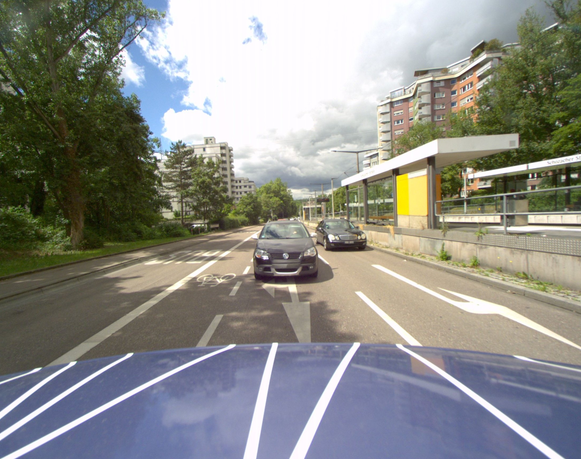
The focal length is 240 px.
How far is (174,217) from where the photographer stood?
6504 centimetres

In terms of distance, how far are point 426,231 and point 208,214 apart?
2692cm

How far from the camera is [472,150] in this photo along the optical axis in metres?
7.22

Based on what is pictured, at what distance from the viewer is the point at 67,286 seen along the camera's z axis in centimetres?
597

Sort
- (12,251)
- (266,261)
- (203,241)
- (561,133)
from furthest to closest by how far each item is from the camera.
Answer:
(561,133), (203,241), (12,251), (266,261)

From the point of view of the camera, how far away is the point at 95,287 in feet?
20.6

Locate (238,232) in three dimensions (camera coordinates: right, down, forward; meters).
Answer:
(-6.58, 0.36, 29.85)

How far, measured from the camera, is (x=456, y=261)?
6.97 m

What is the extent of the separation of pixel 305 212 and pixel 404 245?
4039cm

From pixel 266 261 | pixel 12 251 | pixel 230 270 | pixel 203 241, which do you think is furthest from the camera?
pixel 203 241

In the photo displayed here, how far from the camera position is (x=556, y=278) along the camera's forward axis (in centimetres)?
452

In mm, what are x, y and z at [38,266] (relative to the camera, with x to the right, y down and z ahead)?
(-9193, 1334, 8296)

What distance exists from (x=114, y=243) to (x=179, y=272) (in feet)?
43.8

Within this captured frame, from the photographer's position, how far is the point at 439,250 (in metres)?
7.55

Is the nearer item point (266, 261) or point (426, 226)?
point (266, 261)

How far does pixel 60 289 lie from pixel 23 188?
17424 millimetres

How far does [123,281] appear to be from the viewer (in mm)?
6911

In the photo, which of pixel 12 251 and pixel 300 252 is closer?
pixel 300 252

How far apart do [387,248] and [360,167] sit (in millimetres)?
22218

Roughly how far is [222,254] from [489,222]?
10005 mm

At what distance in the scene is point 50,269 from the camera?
781cm

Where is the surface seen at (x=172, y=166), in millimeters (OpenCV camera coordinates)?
(-15936, -8504, 31342)

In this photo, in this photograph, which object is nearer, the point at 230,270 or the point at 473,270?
the point at 473,270
